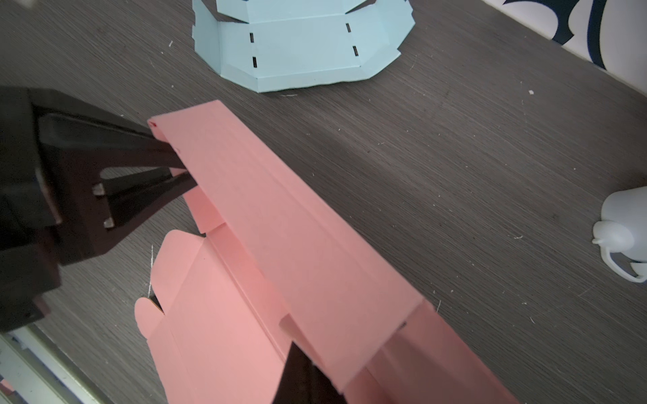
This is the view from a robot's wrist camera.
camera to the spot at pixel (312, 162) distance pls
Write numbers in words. Twenty-nine centimetres.
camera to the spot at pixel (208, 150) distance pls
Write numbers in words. Eleven centimetres.
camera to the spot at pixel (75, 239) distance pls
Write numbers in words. Ten centimetres.
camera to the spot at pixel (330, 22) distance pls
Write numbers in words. Thirty-four centimetres.
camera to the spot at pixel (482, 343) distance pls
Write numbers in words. Twenty-five centimetres.
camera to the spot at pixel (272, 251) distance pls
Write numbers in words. Nine centimetres.
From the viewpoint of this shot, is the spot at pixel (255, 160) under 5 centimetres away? No.
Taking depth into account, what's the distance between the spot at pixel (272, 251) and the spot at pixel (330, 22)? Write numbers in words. Thirty-seven centimetres.
